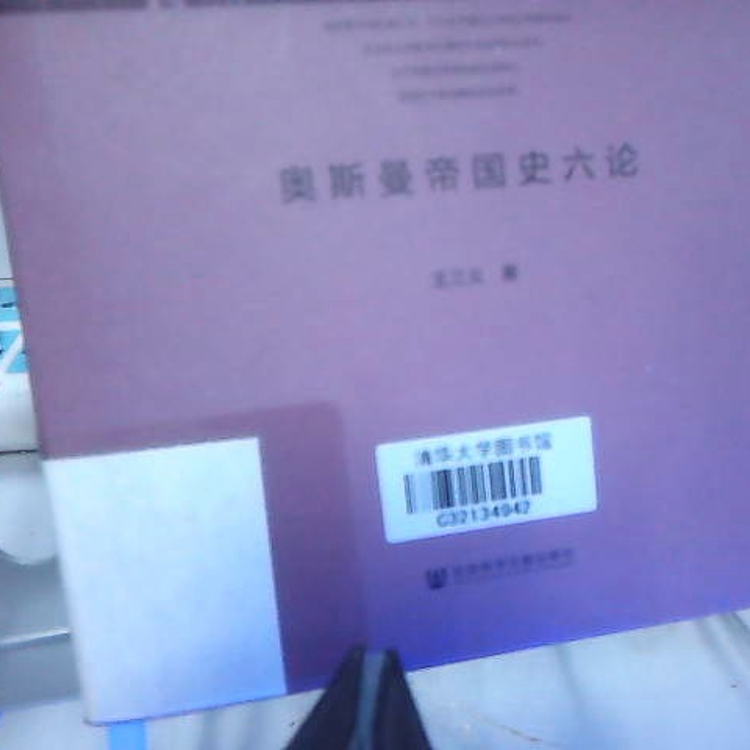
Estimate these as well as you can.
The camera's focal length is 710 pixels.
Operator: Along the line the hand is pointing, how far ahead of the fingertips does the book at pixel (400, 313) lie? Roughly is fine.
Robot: 5cm
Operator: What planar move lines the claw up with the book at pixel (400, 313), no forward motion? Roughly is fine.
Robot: right: 0cm, up: 3cm
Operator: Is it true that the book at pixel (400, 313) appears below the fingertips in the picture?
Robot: no
